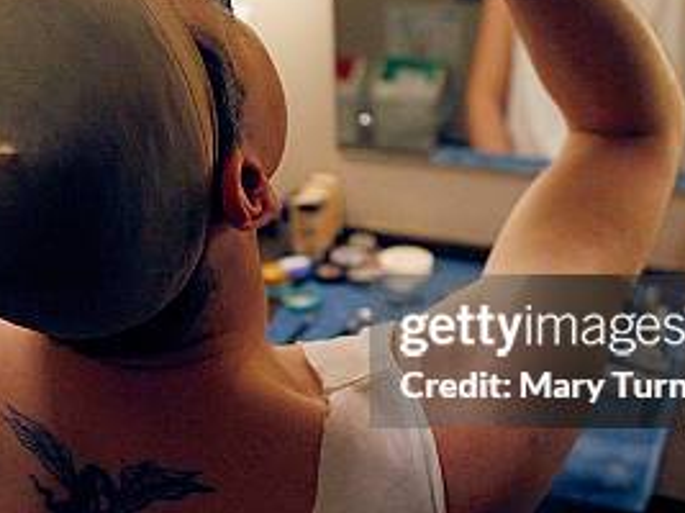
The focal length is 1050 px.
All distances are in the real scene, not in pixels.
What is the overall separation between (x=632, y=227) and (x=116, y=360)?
15.5 inches

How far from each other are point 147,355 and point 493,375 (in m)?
0.24

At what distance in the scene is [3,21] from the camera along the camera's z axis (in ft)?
1.83

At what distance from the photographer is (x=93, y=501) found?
0.75 m

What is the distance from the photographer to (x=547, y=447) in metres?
0.76

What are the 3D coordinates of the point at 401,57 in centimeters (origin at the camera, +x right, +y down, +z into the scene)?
(10, -35, 187)

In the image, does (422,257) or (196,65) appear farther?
(422,257)

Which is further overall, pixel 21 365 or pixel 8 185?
pixel 21 365

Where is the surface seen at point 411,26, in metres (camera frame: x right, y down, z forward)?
(0.12, -0.40, 1.83)

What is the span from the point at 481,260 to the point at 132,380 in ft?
4.35

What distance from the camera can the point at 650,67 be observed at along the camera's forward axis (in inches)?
32.9

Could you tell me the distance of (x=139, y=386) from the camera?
72 centimetres

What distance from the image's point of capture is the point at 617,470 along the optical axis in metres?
1.49

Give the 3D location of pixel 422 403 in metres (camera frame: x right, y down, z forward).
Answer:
(0.05, 0.10, 0.73)

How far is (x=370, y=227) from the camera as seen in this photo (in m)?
2.07

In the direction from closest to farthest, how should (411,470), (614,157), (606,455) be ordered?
(411,470) < (614,157) < (606,455)

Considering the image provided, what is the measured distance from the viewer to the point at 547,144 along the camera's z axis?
183cm

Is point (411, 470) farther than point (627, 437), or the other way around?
point (627, 437)

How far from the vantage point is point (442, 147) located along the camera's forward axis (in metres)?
1.91

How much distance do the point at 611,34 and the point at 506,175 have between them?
108 cm

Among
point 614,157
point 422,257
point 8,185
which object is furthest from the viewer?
point 422,257

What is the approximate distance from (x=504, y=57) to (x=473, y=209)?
0.30 metres

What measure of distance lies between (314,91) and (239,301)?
129 cm
